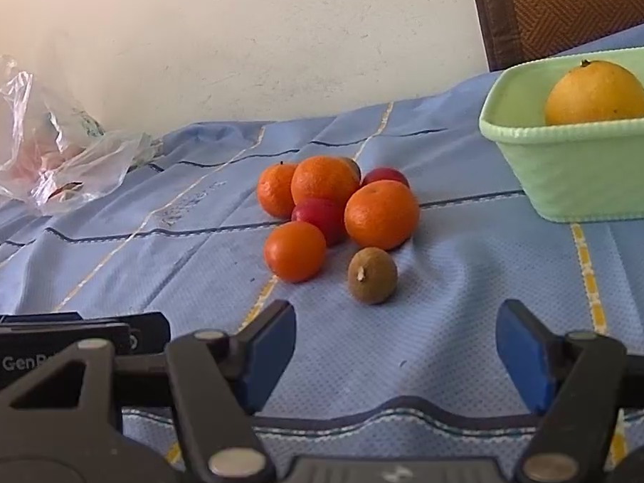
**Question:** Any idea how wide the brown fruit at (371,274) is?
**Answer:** ~2.2 cm.

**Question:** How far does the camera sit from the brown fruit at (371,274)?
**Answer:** ~21.9 cm.

